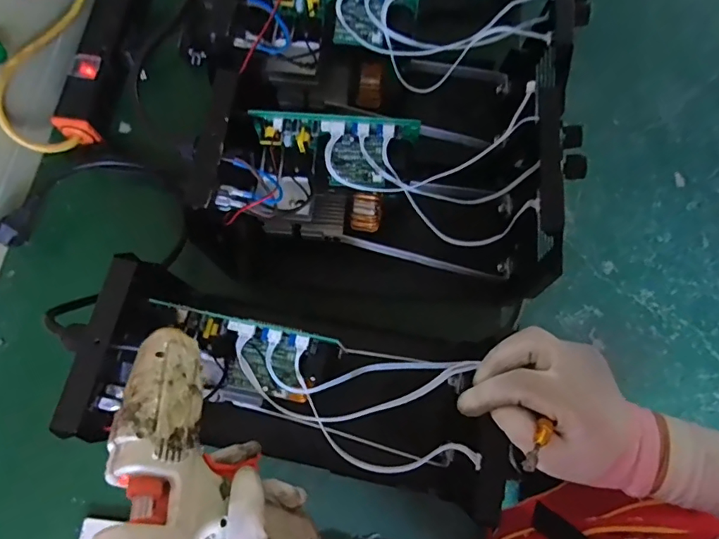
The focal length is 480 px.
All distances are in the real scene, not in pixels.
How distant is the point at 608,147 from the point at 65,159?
1.465m

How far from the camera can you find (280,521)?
0.343 metres

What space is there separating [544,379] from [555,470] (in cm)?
6.8

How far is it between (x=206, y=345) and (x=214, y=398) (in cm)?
4.8

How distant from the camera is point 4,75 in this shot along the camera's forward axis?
0.564 metres

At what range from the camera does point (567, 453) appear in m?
0.307

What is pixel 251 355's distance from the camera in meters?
0.387

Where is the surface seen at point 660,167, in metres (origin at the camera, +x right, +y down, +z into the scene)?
(0.918, -0.311, 1.457)

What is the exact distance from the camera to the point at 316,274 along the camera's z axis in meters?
0.579

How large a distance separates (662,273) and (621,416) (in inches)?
49.02

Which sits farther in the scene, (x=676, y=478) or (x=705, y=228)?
(x=705, y=228)

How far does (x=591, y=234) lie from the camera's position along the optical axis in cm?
138.3

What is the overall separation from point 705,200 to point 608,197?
0.287 m

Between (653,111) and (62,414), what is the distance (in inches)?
68.67

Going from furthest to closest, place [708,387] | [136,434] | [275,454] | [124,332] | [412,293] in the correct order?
[708,387]
[412,293]
[275,454]
[124,332]
[136,434]

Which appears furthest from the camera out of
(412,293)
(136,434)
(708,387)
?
(708,387)

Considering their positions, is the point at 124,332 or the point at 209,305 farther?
the point at 209,305

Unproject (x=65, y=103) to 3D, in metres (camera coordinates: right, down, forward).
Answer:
(-0.367, -0.208, 0.597)

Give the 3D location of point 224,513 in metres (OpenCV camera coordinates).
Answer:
(-0.088, 0.159, 0.312)

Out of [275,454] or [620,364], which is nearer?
[275,454]

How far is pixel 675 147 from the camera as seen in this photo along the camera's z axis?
1478 mm

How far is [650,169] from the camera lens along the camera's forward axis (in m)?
1.449

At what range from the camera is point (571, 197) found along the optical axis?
1403mm
